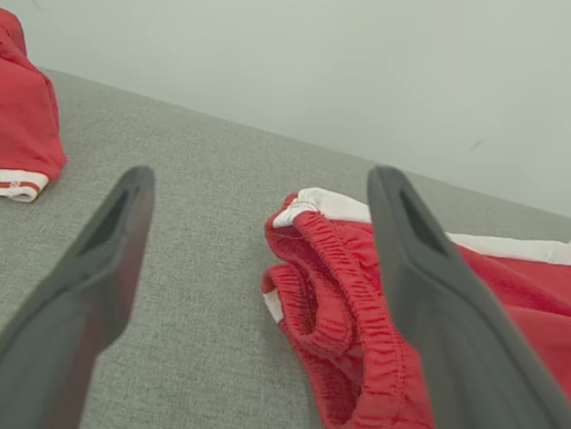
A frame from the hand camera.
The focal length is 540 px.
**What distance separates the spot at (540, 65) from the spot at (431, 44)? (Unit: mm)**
My estimate is 134 millimeters.

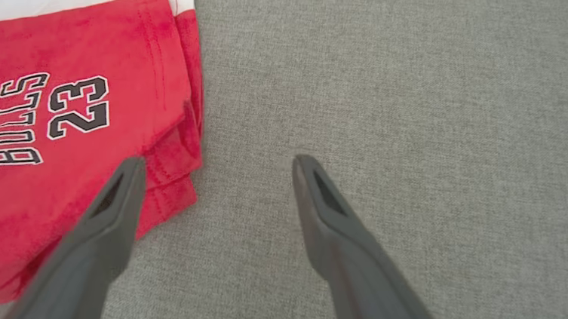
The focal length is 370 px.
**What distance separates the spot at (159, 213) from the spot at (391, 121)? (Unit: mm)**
My estimate is 121 millimeters.

